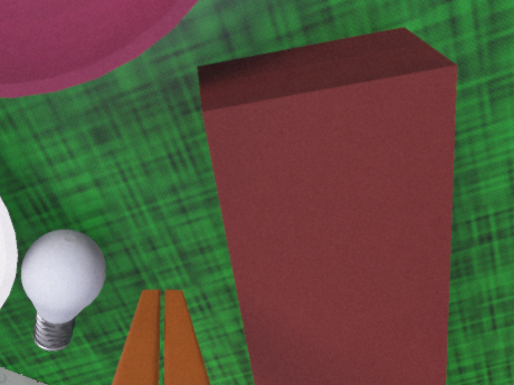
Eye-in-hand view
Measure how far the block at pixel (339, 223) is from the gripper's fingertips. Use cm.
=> 4.5 centimeters
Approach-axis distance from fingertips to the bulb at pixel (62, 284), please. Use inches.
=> 0.7 inches
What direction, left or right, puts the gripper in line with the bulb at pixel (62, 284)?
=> left
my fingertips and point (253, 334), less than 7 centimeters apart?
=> yep
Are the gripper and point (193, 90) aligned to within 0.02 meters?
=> nope
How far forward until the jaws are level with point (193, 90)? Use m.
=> 0.039 meters
